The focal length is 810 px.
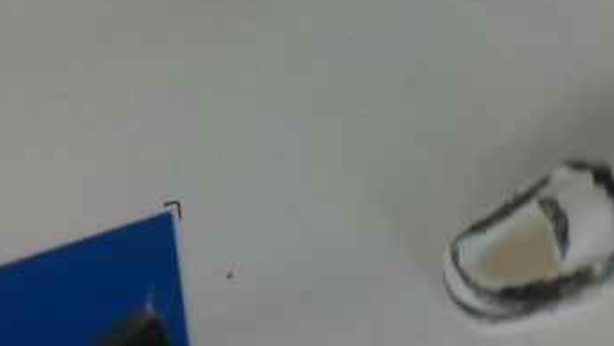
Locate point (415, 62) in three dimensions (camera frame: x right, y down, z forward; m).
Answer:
(0.054, -0.056, 0.404)

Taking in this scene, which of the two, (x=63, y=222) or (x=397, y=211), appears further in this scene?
(x=63, y=222)

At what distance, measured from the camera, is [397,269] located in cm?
37.3

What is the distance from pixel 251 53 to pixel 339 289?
5.55 inches

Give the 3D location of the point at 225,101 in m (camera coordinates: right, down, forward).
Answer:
(-0.043, -0.038, 0.438)

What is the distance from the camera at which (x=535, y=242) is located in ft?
0.959

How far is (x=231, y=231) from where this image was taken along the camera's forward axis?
411 millimetres

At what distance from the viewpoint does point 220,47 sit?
451mm

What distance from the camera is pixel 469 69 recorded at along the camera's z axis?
392 millimetres

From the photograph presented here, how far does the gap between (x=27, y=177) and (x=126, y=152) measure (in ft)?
0.213

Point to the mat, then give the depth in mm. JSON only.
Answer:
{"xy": [9, 334], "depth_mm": 442}

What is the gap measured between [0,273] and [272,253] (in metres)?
0.161

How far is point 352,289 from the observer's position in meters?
0.379

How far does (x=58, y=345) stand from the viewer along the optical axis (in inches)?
16.82

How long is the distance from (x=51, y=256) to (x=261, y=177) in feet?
0.411

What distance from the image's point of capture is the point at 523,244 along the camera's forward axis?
0.971 feet

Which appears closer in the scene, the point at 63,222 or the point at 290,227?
the point at 290,227
